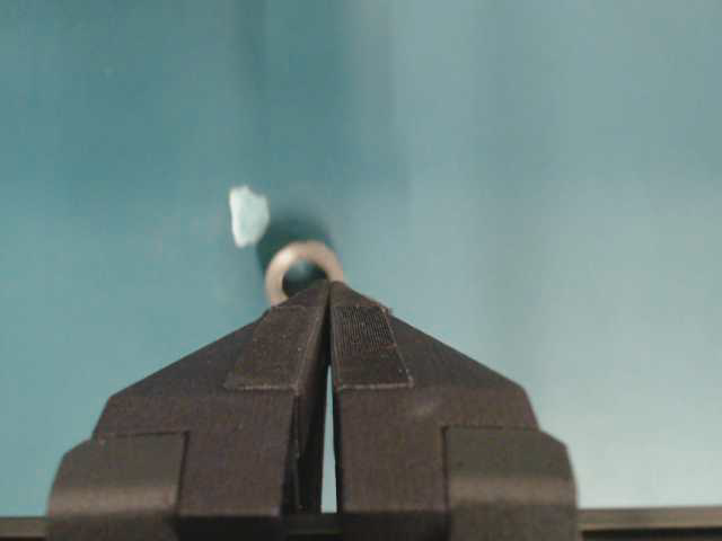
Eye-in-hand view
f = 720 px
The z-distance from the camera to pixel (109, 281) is 252 mm.
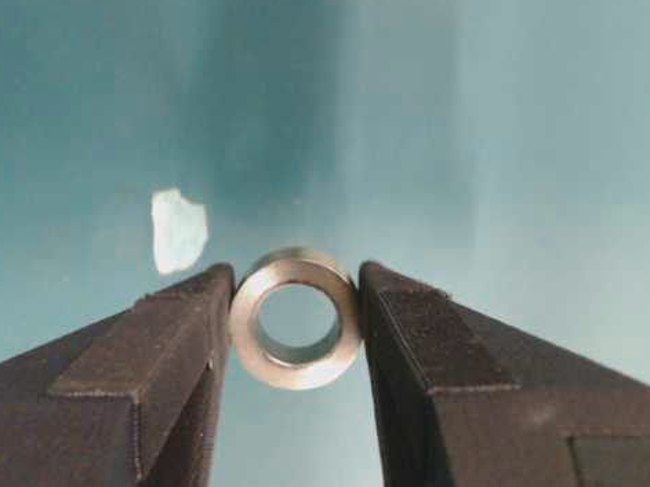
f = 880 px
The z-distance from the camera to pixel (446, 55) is 213 mm.
